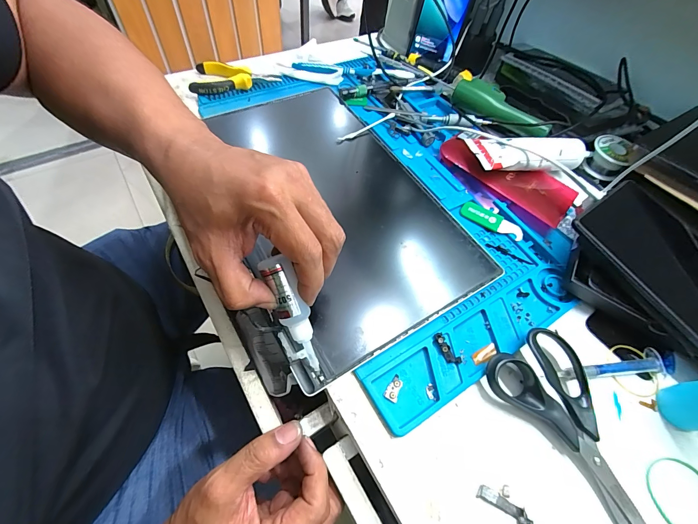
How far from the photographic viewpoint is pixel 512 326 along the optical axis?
11.83 inches

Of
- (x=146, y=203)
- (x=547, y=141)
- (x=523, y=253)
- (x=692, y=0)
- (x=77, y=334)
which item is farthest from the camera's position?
(x=146, y=203)

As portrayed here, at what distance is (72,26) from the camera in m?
0.260

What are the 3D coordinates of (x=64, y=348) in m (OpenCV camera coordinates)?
(-0.206, 0.063, 0.234)

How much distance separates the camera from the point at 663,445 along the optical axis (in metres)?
0.263

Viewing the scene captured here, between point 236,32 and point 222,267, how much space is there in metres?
1.912

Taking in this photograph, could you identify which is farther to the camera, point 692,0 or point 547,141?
point 692,0

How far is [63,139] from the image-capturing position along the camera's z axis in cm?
147.3

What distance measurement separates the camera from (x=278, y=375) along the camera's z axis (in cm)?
32.3

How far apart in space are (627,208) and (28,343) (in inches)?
22.74

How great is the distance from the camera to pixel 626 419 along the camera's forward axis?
27.2 cm

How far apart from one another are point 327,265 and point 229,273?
0.221ft

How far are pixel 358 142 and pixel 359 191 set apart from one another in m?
0.177

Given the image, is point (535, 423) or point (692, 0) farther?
point (692, 0)

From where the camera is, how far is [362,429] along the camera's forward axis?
0.818ft

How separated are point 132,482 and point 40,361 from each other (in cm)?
19.2

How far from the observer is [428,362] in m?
0.277

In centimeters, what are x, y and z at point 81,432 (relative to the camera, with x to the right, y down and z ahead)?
(-19.5, 12.4, 23.4)

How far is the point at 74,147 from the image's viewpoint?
1.458 m

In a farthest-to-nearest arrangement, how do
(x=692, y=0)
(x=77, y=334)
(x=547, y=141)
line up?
(x=692, y=0) > (x=547, y=141) > (x=77, y=334)

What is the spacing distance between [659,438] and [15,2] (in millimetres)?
623

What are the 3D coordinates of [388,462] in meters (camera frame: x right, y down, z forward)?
(0.029, 0.148, 0.238)

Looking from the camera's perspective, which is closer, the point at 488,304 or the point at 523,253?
the point at 488,304
